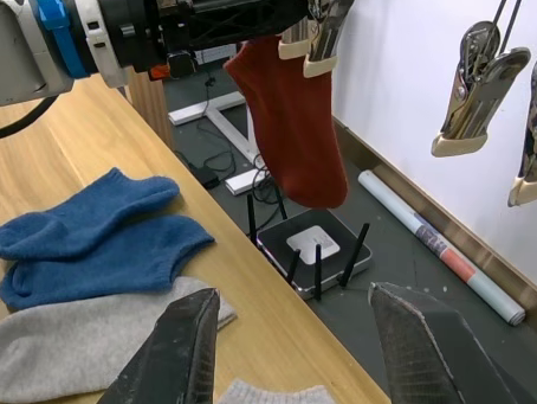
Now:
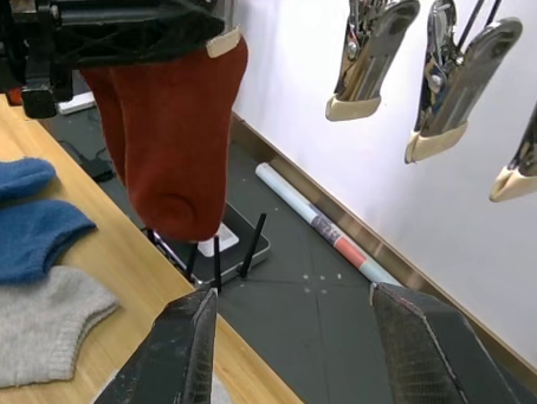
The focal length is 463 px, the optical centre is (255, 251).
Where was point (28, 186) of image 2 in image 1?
[157, 203]
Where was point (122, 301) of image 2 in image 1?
[238, 312]
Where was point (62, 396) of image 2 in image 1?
hidden
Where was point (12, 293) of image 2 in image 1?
[144, 299]
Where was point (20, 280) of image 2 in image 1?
[151, 288]
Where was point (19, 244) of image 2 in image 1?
[149, 256]
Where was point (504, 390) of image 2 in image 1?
on the gripper
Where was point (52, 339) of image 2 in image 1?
hidden
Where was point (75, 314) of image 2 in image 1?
hidden
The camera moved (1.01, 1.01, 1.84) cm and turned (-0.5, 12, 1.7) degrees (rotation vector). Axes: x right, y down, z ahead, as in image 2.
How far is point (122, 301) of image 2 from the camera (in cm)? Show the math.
Match in image 1: (238, 312)
Lens distortion: small
Without the rotation = (238, 312) rotated by (0.5, -12, -1.7) degrees = (141, 312)
Shift in x = 141 - 122 = 19 px
Pixels from centre = 141 - 255 = -114 px
Depth = (focal length · move right - pixels from centre · move ahead) / shift = (463 · 1.01 - (-114) · 1.84) / 19 = (467.63 - (-209.76)) / 19 = 677.39 / 19 = 35.7 cm
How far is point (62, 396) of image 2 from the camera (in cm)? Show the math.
Match in image 1: hidden, so can't triangulate
Estimated depth ≈ 30.7 cm
